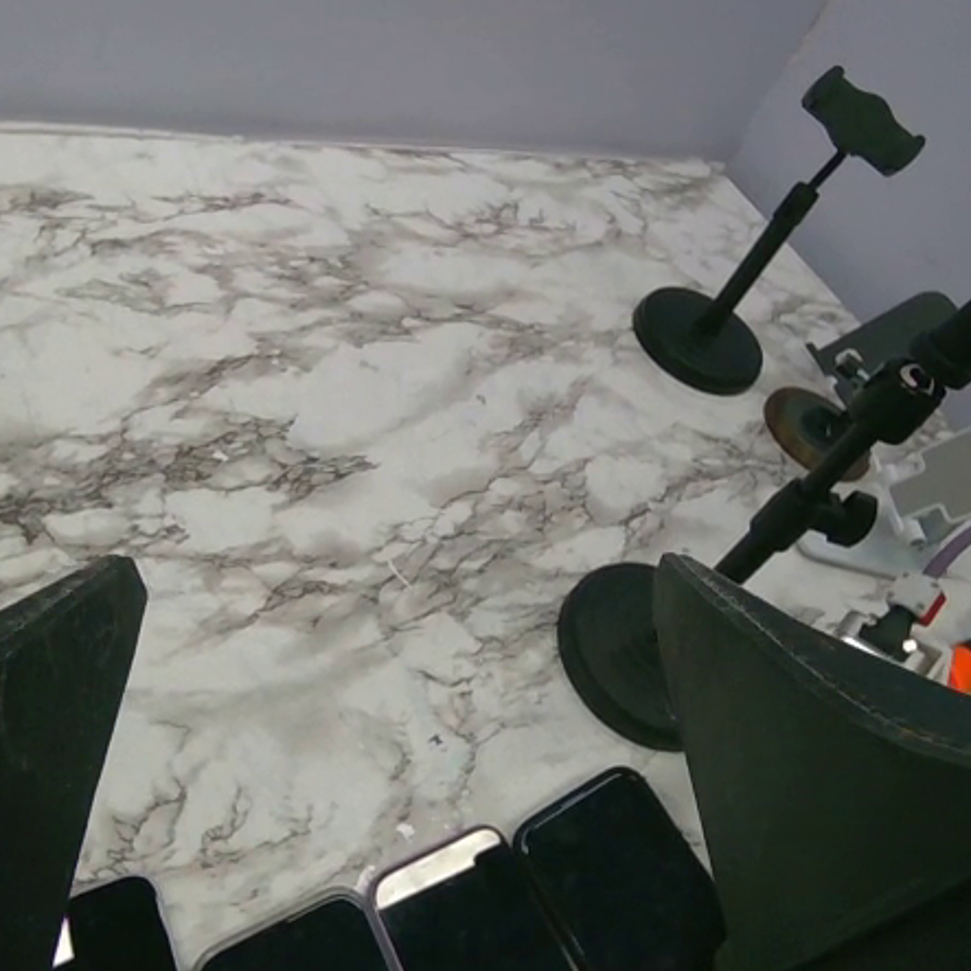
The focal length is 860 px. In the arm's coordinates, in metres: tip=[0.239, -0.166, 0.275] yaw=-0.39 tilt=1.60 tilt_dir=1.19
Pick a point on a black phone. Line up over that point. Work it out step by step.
Black phone: at (115, 939)
Spot straight below the gripper: (207, 938)
Offset right in the picture ≈ -0.035 m
Offset up in the picture ≈ -0.005 m
Picture right, in the arm's axes = (cos(yaw), sin(yaw)) = (cos(-0.39), sin(-0.39)) = (0.925, -0.380)
Picture up, in the arm's axes = (-sin(yaw), cos(yaw)) = (0.380, 0.925)
Move = offset right × picture right + offset up × picture up = -0.035 × (0.925, -0.380) + (-0.005) × (0.380, 0.925) = (-0.034, 0.009) m
New position = tip + move = (0.239, -0.166) + (-0.034, 0.009) = (0.205, -0.157) m
Length of the move = √((-0.034)² + 0.009²) = 0.035 m
Lined up already (within 0.02 m)? 0.035 ≥ 0.02, so no
